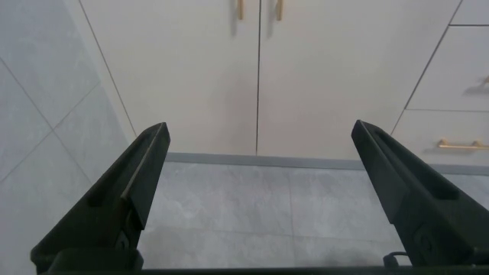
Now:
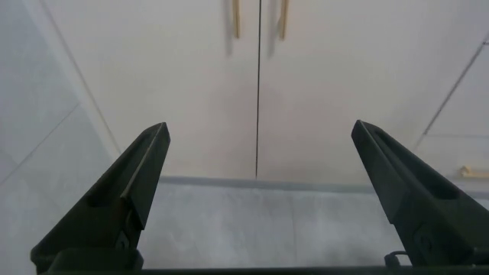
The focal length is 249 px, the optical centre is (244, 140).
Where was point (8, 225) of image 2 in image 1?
[45, 179]
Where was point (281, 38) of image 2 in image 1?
[278, 20]
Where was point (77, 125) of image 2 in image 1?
[97, 101]
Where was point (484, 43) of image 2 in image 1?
[449, 24]
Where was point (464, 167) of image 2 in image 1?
[441, 140]
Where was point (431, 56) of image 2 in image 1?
[406, 36]
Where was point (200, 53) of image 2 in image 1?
[208, 34]
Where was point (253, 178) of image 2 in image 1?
[253, 153]
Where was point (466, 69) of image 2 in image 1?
[436, 48]
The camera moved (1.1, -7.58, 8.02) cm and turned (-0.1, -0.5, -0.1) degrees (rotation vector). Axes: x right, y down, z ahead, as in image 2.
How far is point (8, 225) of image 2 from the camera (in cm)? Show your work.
Match in image 1: (45, 179)
Lens distortion: too large to triangulate
Estimated depth ≈ 44.9 cm
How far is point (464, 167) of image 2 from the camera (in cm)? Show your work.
Match in image 1: (441, 140)
Lens distortion: small
Corrected for the turn = (441, 140) rotated by (0.1, 0.5, 0.1) degrees = (445, 140)
Disparity in y = 140 - 167 = -27 px
Pixels from centre = 140 - 140 = 0 px
Depth = (focal length * move down - pixels from centre * move ahead) / disparity = (249 * (-7.58) - 0 * 8.02) / (-27) = (-1887.42 - 0) / (-27) = -1887.42 / (-27) = 69.9 cm
